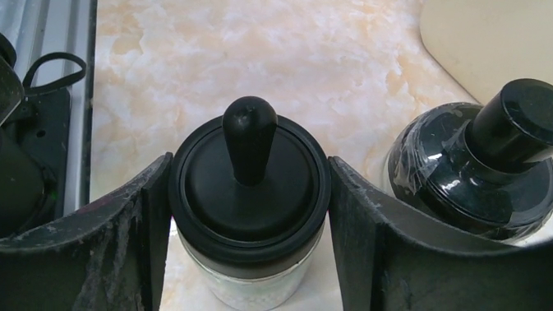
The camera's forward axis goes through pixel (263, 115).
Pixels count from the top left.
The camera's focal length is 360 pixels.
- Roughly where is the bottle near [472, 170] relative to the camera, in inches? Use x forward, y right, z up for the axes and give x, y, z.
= 5.0, 3.0, -0.8
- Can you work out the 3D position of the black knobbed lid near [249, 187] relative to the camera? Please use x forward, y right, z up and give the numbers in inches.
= 4.8, -0.2, -1.0
